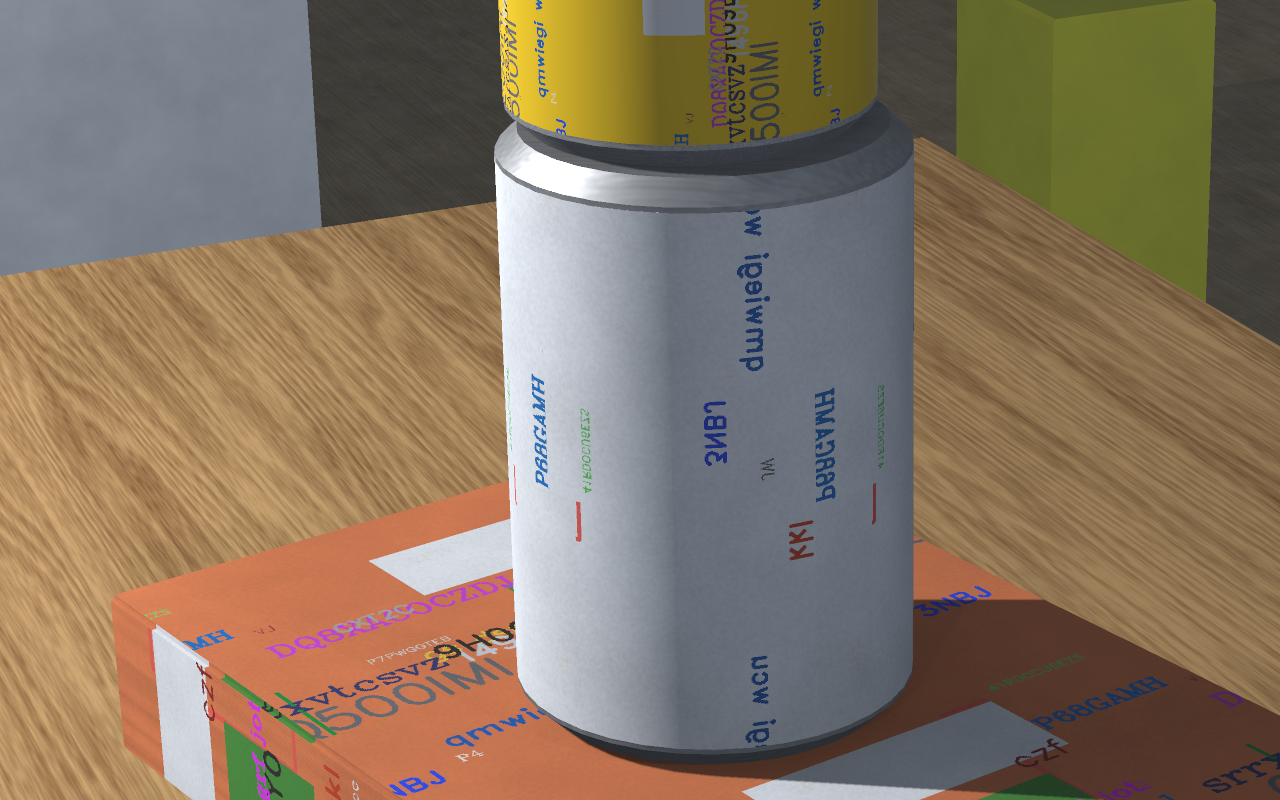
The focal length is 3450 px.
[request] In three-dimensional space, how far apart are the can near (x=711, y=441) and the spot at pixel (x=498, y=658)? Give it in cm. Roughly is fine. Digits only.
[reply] 9
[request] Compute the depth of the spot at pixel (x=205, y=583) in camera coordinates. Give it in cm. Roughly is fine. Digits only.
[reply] 70
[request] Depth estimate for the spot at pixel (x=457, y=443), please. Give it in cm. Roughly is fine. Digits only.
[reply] 85
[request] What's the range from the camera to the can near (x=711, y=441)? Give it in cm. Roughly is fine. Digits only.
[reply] 59
